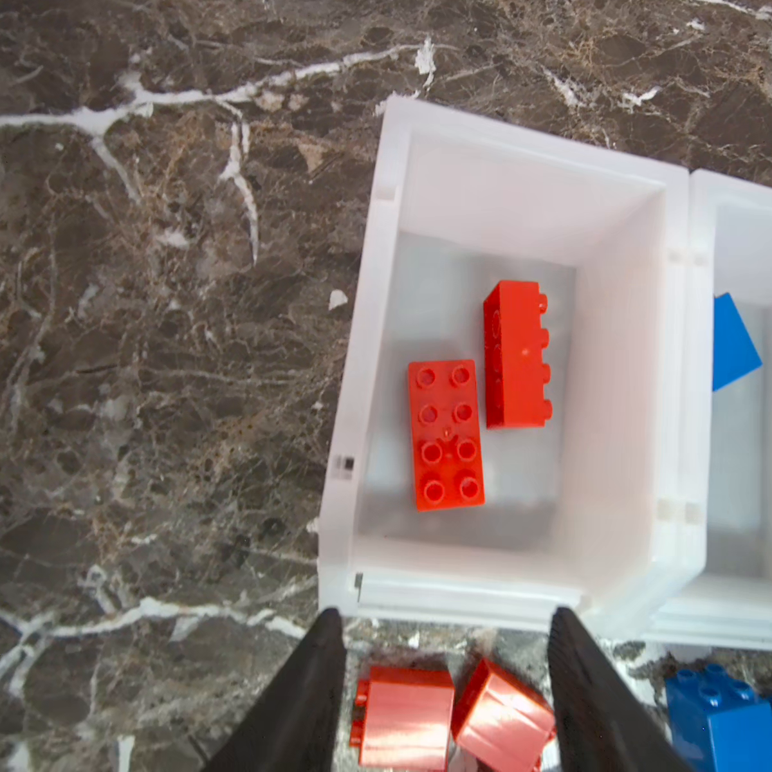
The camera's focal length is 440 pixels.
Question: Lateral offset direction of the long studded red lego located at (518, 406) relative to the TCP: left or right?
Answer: Right

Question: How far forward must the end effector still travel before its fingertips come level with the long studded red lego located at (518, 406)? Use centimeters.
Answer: 10.9 centimetres

